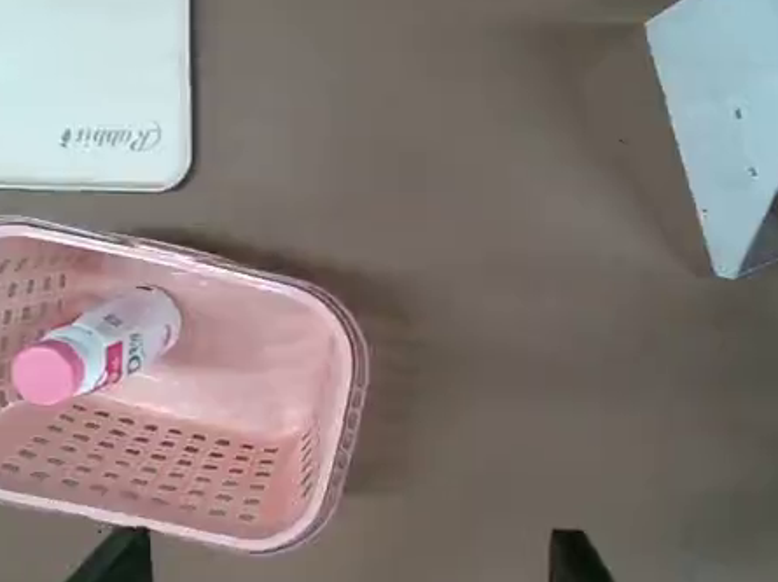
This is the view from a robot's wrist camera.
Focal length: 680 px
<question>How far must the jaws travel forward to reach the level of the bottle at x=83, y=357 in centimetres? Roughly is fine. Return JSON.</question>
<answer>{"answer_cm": 27}</answer>
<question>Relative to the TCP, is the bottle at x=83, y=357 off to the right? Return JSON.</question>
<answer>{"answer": false}</answer>
